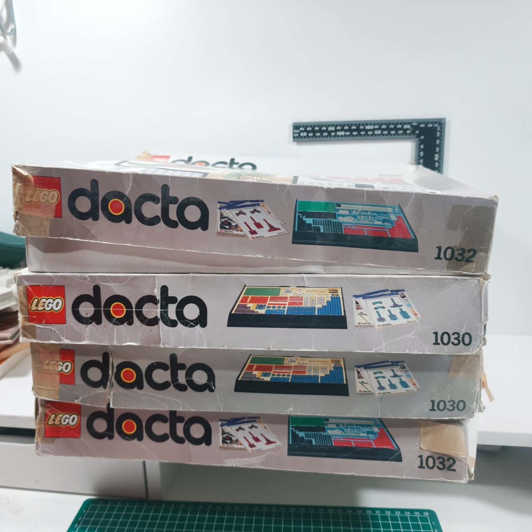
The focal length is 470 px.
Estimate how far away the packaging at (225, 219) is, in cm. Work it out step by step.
Edge pixels: (15, 216), (496, 219)
Real size ~ 51.6 cm
Size in pixels = sqrt((496 - 15)**2 + (219 - 216)**2) = 481 px
Depth = focal length * real size / size in pixels = 470 * 51.6 / 481 = 50.4 cm
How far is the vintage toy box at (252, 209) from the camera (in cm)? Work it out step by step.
Edge pixels: (14, 215), (493, 218)
Real size ~ 51.4 cm
Size in pixels = sqrt((493 - 14)**2 + (218 - 215)**2) = 479 px
Depth = focal length * real size / size in pixels = 470 * 51.4 / 479 = 50.4 cm
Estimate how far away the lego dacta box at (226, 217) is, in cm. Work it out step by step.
Edge pixels: (15, 214), (494, 217)
Real size ~ 51.4 cm
Size in pixels = sqrt((494 - 15)**2 + (217 - 214)**2) = 479 px
Depth = focal length * real size / size in pixels = 470 * 51.4 / 479 = 50.4 cm
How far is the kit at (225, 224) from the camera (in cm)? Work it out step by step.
Edge pixels: (15, 215), (496, 218)
Real size ~ 51.6 cm
Size in pixels = sqrt((496 - 15)**2 + (218 - 215)**2) = 481 px
Depth = focal length * real size / size in pixels = 470 * 51.6 / 481 = 50.4 cm
